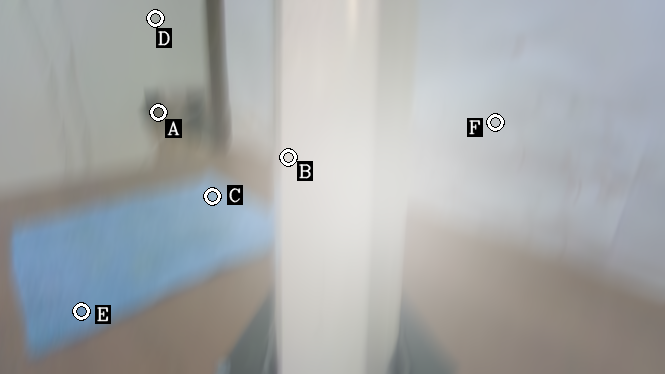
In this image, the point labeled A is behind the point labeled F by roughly 932 mm.
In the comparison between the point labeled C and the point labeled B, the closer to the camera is the point labeled B.
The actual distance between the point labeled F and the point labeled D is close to 1530 mm.
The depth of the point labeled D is 1443 mm.
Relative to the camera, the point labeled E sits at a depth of 334 mm.
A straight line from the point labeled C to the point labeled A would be 983 mm long.
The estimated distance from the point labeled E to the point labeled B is 385 mm.
